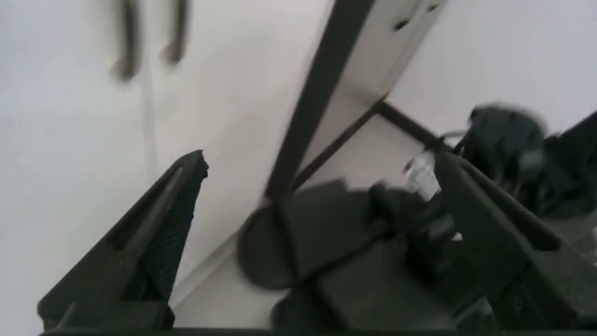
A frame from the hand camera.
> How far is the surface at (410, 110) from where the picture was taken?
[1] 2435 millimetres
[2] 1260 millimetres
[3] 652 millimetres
[2]
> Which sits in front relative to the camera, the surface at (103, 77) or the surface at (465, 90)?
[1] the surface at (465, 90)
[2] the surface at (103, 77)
[2]
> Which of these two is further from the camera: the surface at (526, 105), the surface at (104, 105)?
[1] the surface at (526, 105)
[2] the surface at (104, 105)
[1]
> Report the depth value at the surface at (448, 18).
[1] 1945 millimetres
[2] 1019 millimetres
[2]
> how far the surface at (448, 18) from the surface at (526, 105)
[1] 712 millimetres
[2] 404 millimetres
[2]
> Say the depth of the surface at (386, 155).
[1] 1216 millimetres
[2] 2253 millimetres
[1]
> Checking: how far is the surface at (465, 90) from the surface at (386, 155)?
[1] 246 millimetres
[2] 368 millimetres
[2]
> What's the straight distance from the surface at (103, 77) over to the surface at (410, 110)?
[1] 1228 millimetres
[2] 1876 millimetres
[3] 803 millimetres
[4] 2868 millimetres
[1]
